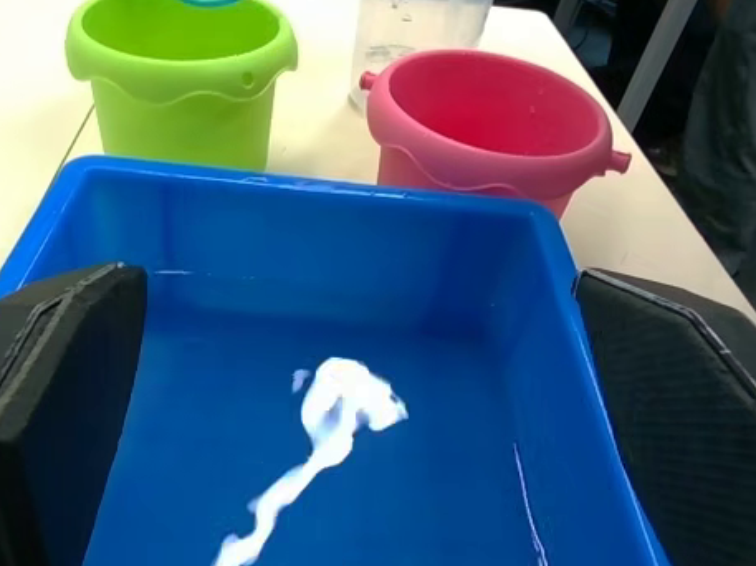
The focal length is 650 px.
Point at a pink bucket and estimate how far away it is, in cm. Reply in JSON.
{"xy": [462, 119], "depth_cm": 35.5}
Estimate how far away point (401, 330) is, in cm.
27.2
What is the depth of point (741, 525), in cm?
6.3
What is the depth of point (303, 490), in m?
0.212
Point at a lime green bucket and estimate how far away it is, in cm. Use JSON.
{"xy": [182, 76], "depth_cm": 28.0}
